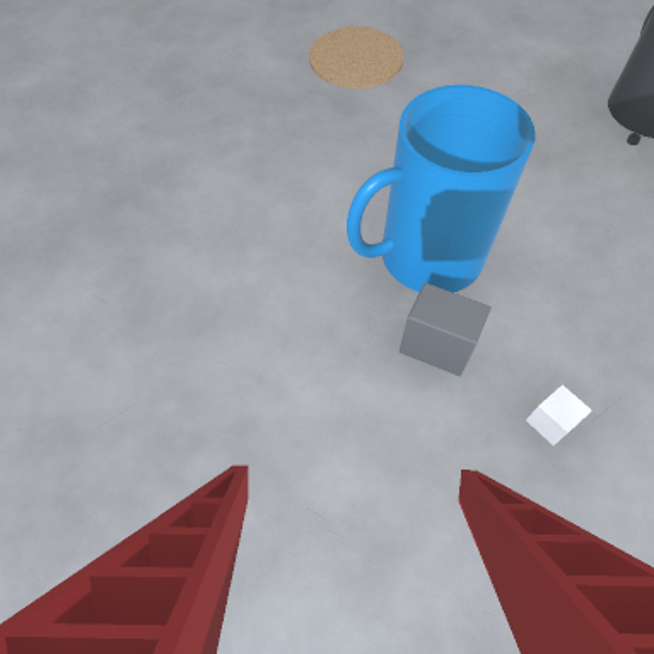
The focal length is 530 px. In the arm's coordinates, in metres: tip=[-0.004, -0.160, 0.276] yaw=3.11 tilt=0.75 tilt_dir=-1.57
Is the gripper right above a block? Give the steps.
Block: at (443, 328)
Going straight down, the gripper lands at: (336, 585)
Gap right in the image ≈ 0.067 m
Gap up in the image ≈ 0.150 m
Image right, in the arm's axes = (cos(yaw), sin(yaw)) = (cos(3.11), sin(3.11)) = (-1.000, 0.032)
Image up, in the arm's axes = (-sin(yaw), cos(yaw)) = (-0.032, -1.000)
Move = gap right * image right + gap up * image up = 0.067 * (-1.000, 0.032) + 0.150 * (-0.032, -1.000) = (-0.072, -0.148) m
New position = tip + move = (-0.004, -0.160) + (-0.072, -0.148) = (-0.076, -0.308) m
Length of the move = sqrt((-0.072)^2 + (-0.148)^2) = 0.165 m
Lined up (within 0.02 m)? 0.165 >= 0.02, so no
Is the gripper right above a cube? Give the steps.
Cube: at (559, 415)
Going straight down, the gripper lands at: (336, 585)
Gap right in the image ≈ 0.140 m
Gap up in the image ≈ 0.101 m
Image right, in the arm's axes = (cos(yaw), sin(yaw)) = (cos(3.11), sin(3.11)) = (-1.000, 0.032)
Image up, in the arm's axes = (-sin(yaw), cos(yaw)) = (-0.032, -1.000)
Move = gap right * image right + gap up * image up = 0.140 * (-1.000, 0.032) + 0.101 * (-0.032, -1.000) = (-0.143, -0.097) m
New position = tip + move = (-0.004, -0.160) + (-0.143, -0.097) = (-0.147, -0.257) m
Length of the move = sqrt((-0.143)^2 + (-0.097)^2) = 0.173 m
Lined up (within 0.02 m)? 0.173 >= 0.02, so no
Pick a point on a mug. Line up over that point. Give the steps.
Mug: at (441, 202)
Going straight down, the gripper lands at: (336, 585)
Gap right in the image ≈ 0.062 m
Gap up in the image ≈ 0.214 m
Image right, in the arm's axes = (cos(yaw), sin(yaw)) = (cos(3.11), sin(3.11)) = (-1.000, 0.032)
Image up, in the arm's axes = (-sin(yaw), cos(yaw)) = (-0.032, -1.000)
Move = gap right * image right + gap up * image up = 0.062 * (-1.000, 0.032) + 0.214 * (-0.032, -1.000) = (-0.069, -0.212) m
New position = tip + move = (-0.004, -0.160) + (-0.069, -0.212) = (-0.073, -0.372) m
Length of the move = sqrt((-0.069)^2 + (-0.212)^2) = 0.223 m
Already lined up (within 0.02 m)? 0.223 >= 0.02, so no
